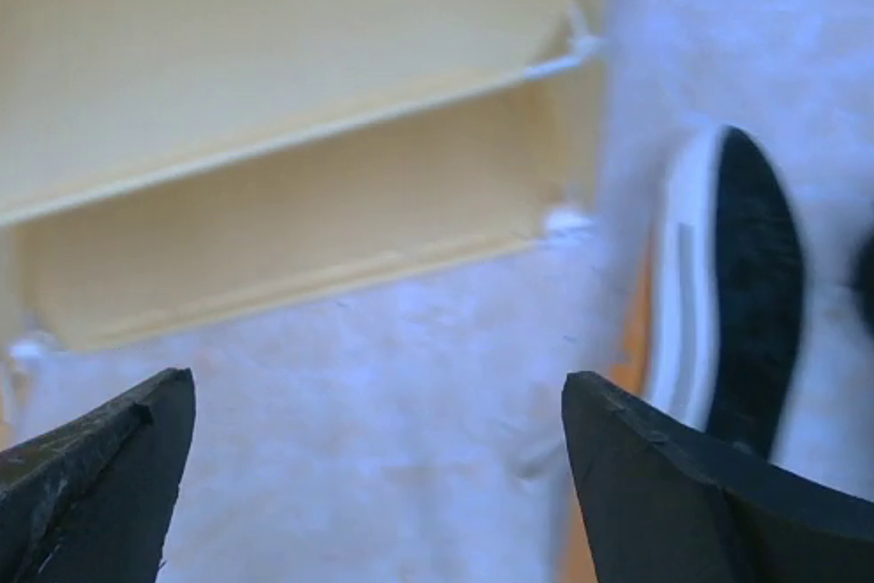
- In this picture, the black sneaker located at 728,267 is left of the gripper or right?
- Right
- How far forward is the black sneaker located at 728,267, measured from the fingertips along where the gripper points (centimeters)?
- Approximately 12.9 centimeters
